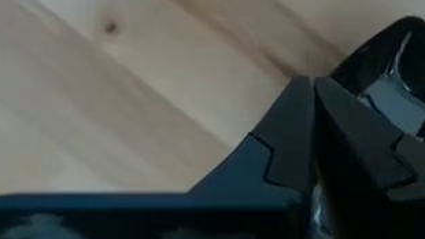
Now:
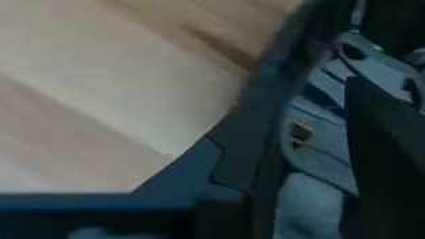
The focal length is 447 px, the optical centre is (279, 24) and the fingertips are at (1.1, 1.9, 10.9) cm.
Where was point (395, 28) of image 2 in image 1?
[422, 75]
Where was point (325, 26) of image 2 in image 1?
[369, 68]
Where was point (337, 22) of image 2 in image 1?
[379, 65]
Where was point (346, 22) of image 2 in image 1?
[385, 66]
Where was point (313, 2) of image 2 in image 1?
[363, 49]
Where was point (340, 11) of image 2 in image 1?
[382, 57]
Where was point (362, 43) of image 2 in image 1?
[396, 83]
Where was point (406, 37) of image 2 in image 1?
out of view
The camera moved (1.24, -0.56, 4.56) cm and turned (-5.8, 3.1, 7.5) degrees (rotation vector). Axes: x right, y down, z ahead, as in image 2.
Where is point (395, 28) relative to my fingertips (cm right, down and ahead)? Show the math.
In image 1: (422, 75)
Lens distortion: small
Without the rotation = (422, 75) rotated by (5.8, -3.1, -7.5) degrees = (398, 12)
Shift in y = 12 - 28 = -16 px
Pixels from centre = 12 - 24 = -12 px
Depth = (focal length * move down - pixels from centre * move ahead) / shift = (447 * (-0.56) - (-12) * 4.56) / (-16) = (-250.32 - (-54.72)) / (-16) = -195.6 / (-16) = 12.2 cm
Right of the camera = (x - centre x) * depth / focal length = (395 - 279) * 12.2 / 447 = 3.2 cm
Down from the camera = (y - centre y) * depth / focal length = (28 - 24) * 12.2 / 447 = 0.1 cm
Offset = (right, down, depth) - fingertips = (3.2, 0.1, 12.2) - (1.1, 1.9, 10.9) = (2.1, -1.8, 1.3) cm
If I closed now, would that point be between the fingertips? no
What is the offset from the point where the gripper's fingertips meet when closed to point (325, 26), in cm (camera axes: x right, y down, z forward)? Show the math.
In image 1: (369, 68)
Lens distortion: small
Without the rotation = (369, 68) rotated by (5.8, -3.1, -7.5) degrees = (346, 12)
Shift in x = 346 - 325 = 21 px
Pixels from centre = 346 - 279 = 67 px
Depth = (focal length * move right - pixels from centre * move ahead) / shift = (447 * 1.24 - 67 * 4.56) / 21 = (554.28 - 305.52) / 21 = 248.76 / 21 = 11.8 cm
Right of the camera = (x - centre x) * depth / focal length = (325 - 279) * 11.8 / 447 = 1.2 cm
Down from the camera = (y - centre y) * depth / focal length = (26 - 24) * 11.8 / 447 = 0.1 cm
Offset = (right, down, depth) - fingertips = (1.2, 0.1, 11.8) - (1.1, 1.9, 10.9) = (0.1, -1.8, 0.9) cm
If I closed now, would that point be between the fingertips? maybe
